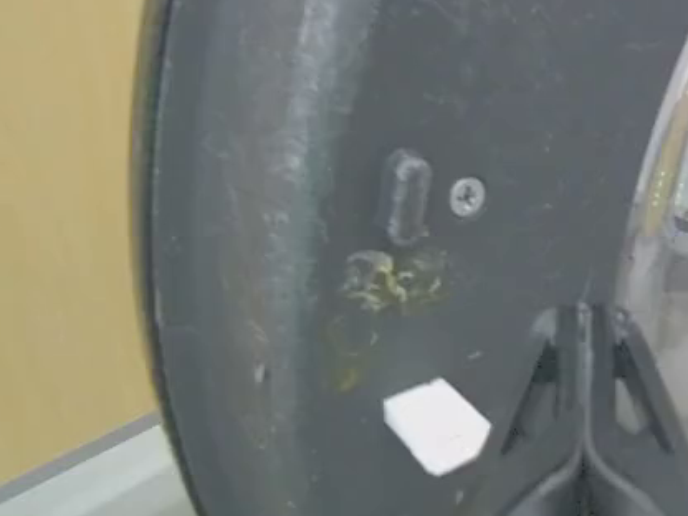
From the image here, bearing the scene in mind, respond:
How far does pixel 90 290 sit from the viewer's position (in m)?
0.823

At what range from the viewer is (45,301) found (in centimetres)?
80.4

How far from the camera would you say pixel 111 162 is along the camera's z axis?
2.590ft

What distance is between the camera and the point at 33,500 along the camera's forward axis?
926 mm

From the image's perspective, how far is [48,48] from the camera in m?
0.728

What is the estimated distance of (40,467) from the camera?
0.866m

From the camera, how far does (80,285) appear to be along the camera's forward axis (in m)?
0.816

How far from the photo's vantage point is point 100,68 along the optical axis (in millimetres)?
755

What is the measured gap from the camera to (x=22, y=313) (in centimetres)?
79.8
